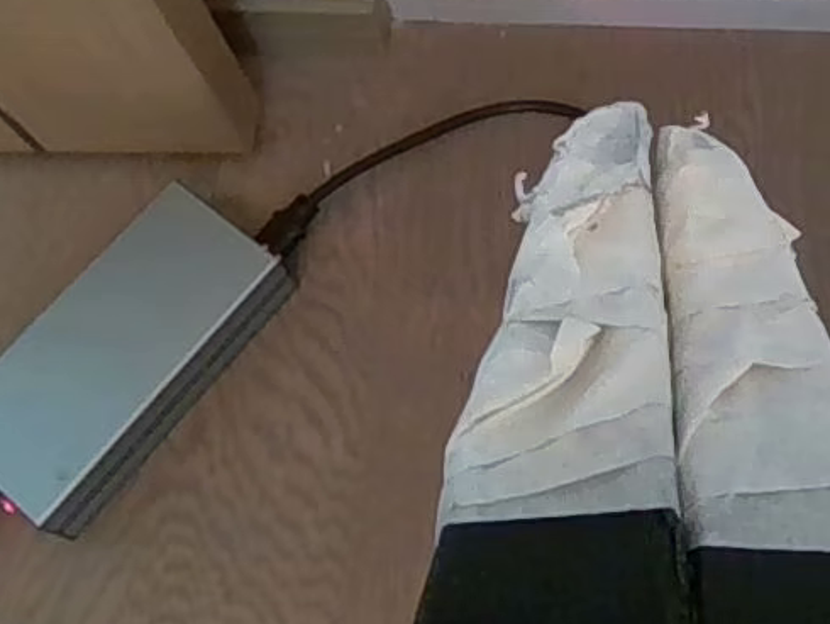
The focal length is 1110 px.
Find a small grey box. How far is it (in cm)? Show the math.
Pixel: (56, 421)
Opposite edges: (58, 298), (179, 417)
Span in pixels = sqrt((179 - 58)**2 + (417 - 298)**2) = 170 px
Physical span ~ 10.9 cm
Distance = focal length * physical span / span in pixels = 1110 * 10.9 / 170 = 71.2 cm
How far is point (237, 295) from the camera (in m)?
0.702
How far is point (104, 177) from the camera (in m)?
0.807
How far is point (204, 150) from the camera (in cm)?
78.2
